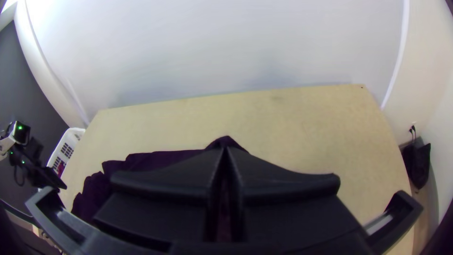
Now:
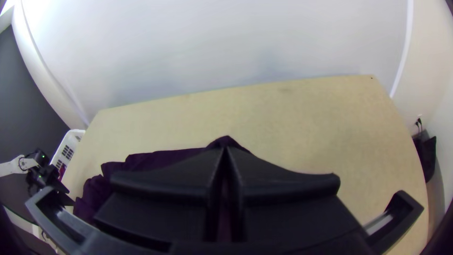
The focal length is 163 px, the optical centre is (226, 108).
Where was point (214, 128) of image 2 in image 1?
[209, 132]
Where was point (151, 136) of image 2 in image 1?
[150, 137]
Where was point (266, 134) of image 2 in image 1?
[256, 138]
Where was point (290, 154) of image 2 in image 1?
[278, 157]
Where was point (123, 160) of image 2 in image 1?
[123, 159]
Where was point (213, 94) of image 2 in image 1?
[210, 100]
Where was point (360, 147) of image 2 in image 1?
[345, 153]
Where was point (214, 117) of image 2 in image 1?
[209, 121]
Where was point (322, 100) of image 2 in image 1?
[311, 108]
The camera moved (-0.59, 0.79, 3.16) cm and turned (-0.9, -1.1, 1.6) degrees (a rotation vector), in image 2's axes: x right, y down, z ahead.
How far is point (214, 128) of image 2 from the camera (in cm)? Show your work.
Match in image 1: (209, 132)
Lens distortion: small
Without the rotation = (209, 132) rotated by (0.9, 1.1, -1.6) degrees = (213, 130)
Disparity in y = 130 - 128 = 2 px, too small to triangulate
Estimated depth: about 38.0 cm
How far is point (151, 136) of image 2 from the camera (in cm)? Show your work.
Match in image 1: (150, 137)
Lens distortion: too large to triangulate
Estimated depth: about 42.1 cm
